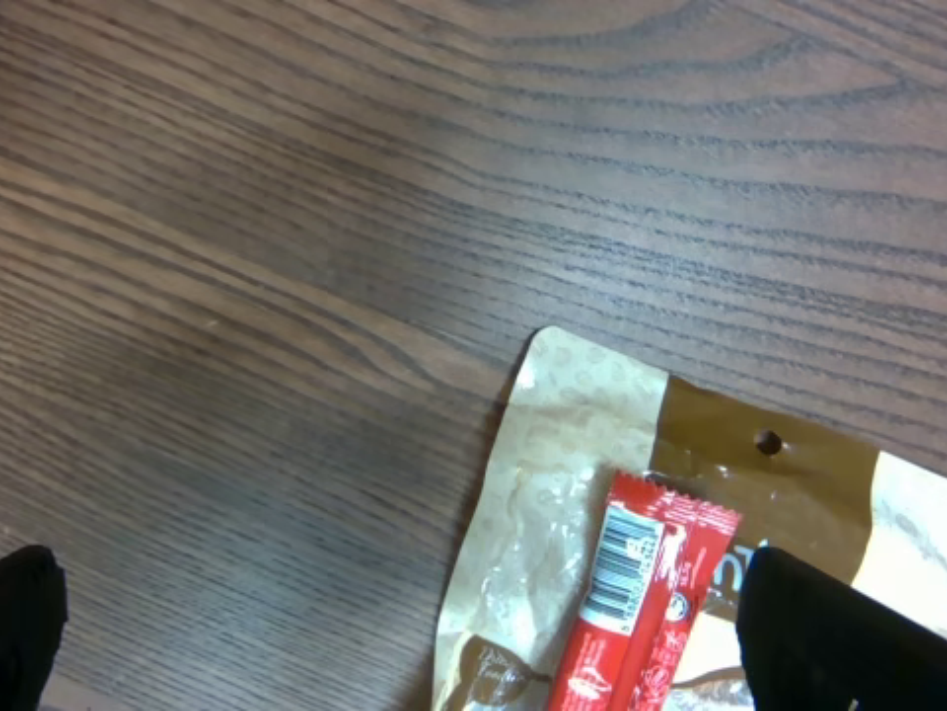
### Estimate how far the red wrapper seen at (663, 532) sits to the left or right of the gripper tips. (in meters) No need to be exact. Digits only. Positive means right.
0.07

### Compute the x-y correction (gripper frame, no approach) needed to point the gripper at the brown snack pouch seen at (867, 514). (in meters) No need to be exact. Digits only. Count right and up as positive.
[0.14, -0.05]

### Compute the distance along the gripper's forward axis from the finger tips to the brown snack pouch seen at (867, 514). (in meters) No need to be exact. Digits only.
0.08

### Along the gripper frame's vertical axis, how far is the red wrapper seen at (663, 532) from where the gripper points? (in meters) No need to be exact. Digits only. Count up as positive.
-0.05

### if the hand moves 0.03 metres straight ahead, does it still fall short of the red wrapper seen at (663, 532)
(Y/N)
Y.

